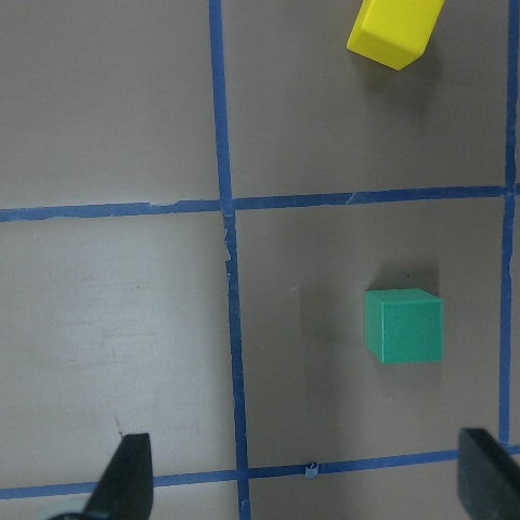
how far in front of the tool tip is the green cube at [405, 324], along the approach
Roughly 22.7 cm.
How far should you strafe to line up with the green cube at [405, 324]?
9.7 cm to the right.
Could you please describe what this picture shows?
A green cube and a partly visible yellow block rest on a grey surface divided into sections by blue tape, with dark gripper fingers at the bottom edge of the view.
